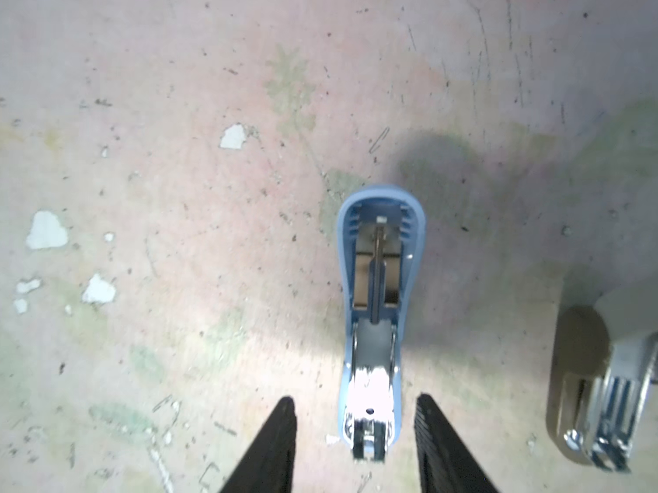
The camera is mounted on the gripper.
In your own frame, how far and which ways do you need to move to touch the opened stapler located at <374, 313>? 0.010 metres right, 0.013 metres up, 0.028 metres forward
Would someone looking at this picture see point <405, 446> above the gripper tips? no
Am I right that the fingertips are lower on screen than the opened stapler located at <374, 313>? yes
